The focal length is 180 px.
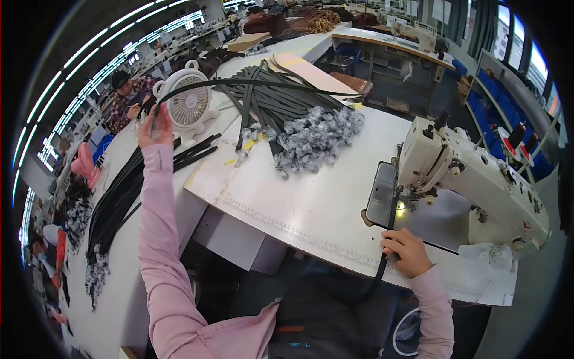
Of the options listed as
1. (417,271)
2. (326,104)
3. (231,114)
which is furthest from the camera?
(231,114)

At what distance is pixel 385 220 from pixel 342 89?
540 mm

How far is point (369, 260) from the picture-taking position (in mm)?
343

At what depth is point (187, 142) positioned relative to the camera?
22.29 inches

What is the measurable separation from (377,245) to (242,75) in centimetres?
92.9

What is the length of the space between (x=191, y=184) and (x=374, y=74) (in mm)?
2198

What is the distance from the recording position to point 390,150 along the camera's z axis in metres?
0.473

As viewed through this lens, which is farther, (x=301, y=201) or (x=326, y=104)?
(x=326, y=104)

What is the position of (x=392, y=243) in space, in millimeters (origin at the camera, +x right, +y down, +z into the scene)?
(200, 114, 321)

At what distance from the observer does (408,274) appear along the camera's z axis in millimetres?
295

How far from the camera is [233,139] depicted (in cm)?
56.1

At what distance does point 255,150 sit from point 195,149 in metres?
0.230

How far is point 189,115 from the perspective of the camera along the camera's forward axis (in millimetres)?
522

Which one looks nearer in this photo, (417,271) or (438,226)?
(417,271)

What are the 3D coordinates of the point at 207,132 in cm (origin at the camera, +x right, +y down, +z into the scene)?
(-32.3, -20.6, 61.1)

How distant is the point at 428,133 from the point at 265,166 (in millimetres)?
394

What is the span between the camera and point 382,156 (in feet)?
1.529

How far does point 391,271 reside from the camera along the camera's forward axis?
322mm

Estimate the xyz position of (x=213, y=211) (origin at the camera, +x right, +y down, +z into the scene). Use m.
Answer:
(-0.341, 0.102, 0.723)

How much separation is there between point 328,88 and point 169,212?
680 mm

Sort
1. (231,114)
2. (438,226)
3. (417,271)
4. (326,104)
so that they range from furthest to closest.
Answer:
1. (231,114)
2. (326,104)
3. (438,226)
4. (417,271)

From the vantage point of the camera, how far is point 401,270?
0.301 m

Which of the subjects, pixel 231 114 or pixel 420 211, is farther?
pixel 231 114
